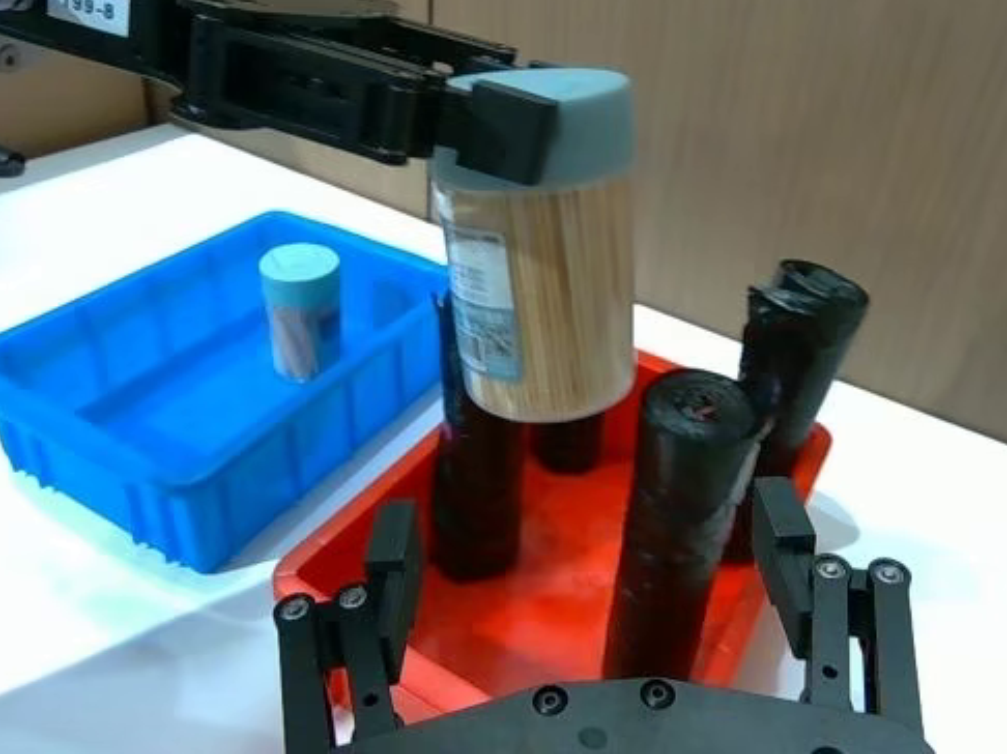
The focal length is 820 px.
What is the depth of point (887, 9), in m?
0.504
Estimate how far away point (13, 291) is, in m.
0.619
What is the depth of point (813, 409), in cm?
40.5
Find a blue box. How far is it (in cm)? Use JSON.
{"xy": [141, 400], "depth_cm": 51.6}
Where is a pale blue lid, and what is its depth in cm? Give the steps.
Position in the image: (303, 278)
Edge pixels: (262, 275), (338, 275)
Size in the image = 338 − 262 = 76 px
Physical size ≈ 4.6 cm
Depth = focal length × physical size / size in the image = 820 × 4.6 / 76 = 49.6 cm
